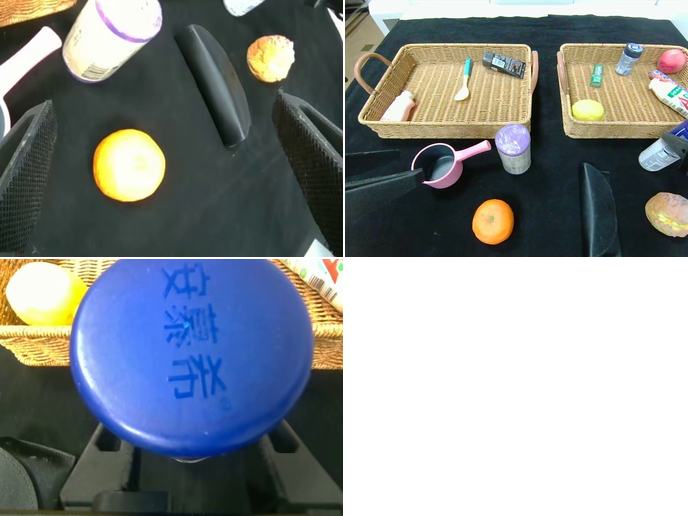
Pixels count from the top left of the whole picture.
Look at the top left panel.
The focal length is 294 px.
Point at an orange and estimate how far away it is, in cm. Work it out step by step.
Pixel: (128, 164)
Edge pixels: (92, 165), (165, 165)
Size in pixels = 165 − 92 = 73 px
Physical size ≈ 7.4 cm
Distance = focal length × physical size ÷ size in pixels = 294 × 7.4 ÷ 73 = 29.8 cm
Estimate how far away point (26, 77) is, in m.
0.300
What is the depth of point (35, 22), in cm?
32.3
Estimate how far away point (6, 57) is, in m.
0.298
